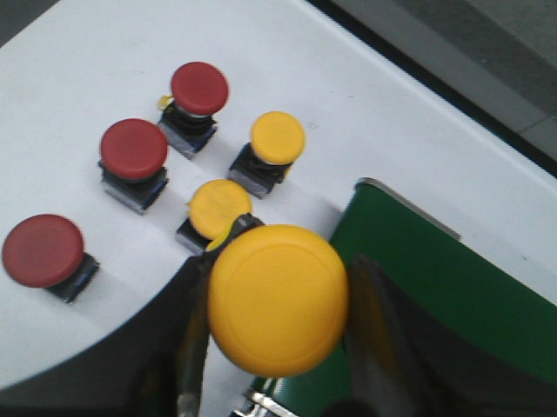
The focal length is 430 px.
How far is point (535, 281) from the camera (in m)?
0.395
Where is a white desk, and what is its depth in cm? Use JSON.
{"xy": [79, 61], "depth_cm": 34.1}
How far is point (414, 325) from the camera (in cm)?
8.4
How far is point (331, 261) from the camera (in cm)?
11.4
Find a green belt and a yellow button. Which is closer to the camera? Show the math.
Green belt: pixel (453, 305), depth ≈ 28.4 cm
Yellow button: pixel (276, 299), depth ≈ 10.9 cm
Comparison: 10.9 < 28.4
Closer: yellow button
